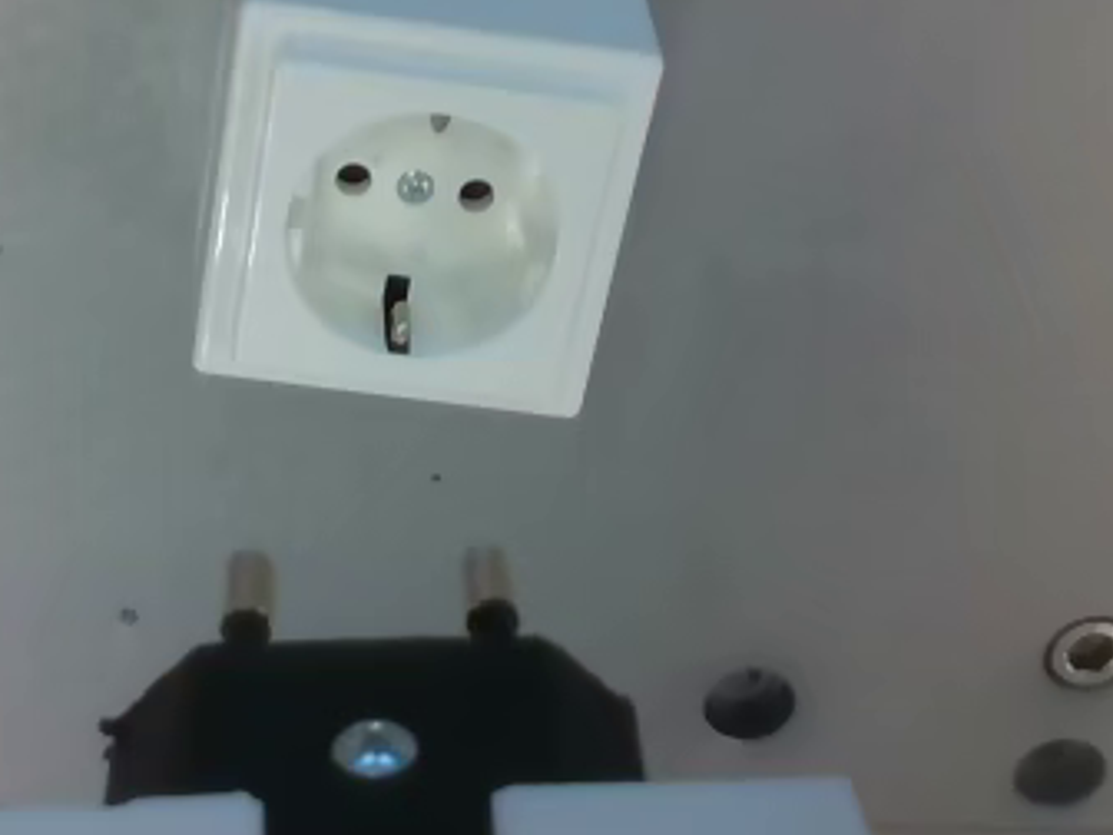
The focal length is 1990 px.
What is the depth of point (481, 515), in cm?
37.4
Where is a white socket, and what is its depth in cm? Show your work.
Pixel: (442, 84)
Opposite edges: (221, 135), (632, 184)
Span in the image = sqrt((632 - 221)**2 + (184 - 135)**2) = 414 px
Actual span ~ 6.1 cm
Depth = focal length * actual span / span in the image = 1990 * 6.1 / 414 = 29.3 cm
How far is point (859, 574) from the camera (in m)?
0.385
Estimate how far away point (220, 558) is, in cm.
37.5
